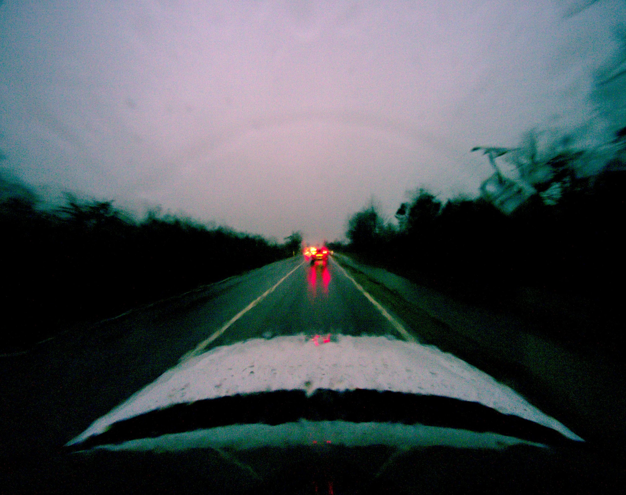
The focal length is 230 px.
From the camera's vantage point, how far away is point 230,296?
7.83 m

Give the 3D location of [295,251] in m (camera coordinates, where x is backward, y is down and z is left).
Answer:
(-52.10, 1.06, 4.97)

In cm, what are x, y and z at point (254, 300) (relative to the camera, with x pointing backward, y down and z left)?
(-680, 154, 184)

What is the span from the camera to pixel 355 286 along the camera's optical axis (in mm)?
9639

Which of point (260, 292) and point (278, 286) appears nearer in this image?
point (260, 292)

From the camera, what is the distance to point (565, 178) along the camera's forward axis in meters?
30.4

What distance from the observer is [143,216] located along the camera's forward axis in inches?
1026

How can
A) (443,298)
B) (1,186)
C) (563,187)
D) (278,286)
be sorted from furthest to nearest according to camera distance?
1. (563,187)
2. (1,186)
3. (278,286)
4. (443,298)

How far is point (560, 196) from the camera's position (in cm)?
3322

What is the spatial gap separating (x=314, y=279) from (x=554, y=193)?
38.3 m

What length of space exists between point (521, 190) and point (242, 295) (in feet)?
128

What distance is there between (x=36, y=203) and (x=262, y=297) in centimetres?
1938

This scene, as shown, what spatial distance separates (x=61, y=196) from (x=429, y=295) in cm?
2647

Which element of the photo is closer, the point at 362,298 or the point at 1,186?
the point at 362,298

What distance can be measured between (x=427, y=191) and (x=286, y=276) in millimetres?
21415

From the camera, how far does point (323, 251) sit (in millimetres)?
21210

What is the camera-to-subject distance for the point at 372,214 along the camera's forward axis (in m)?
51.9

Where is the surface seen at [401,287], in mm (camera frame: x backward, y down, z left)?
(-9650, 1690, -3450)

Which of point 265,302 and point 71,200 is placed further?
point 71,200

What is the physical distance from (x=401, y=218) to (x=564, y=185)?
23588mm

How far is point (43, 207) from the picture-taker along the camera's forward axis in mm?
15881

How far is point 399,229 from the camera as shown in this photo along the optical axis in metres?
33.1

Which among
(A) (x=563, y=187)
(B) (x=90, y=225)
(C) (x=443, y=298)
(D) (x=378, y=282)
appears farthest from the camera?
(A) (x=563, y=187)
